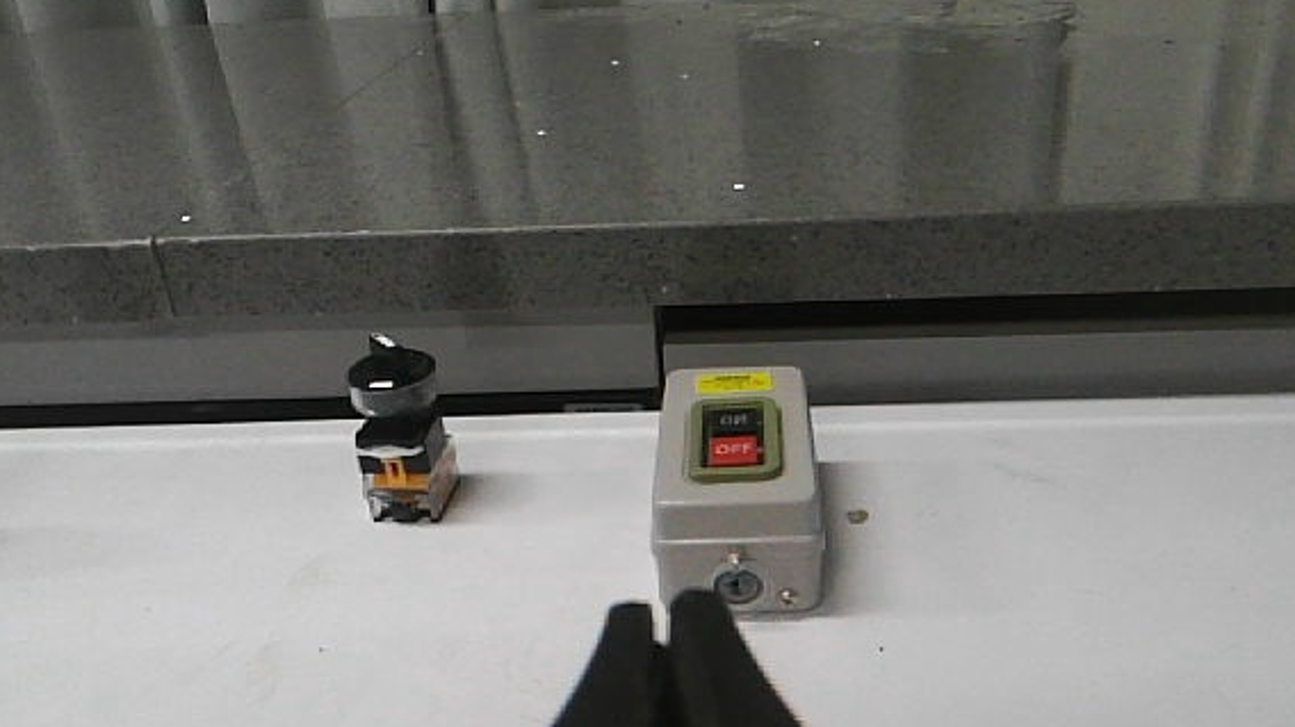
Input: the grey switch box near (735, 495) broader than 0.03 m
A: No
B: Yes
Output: B
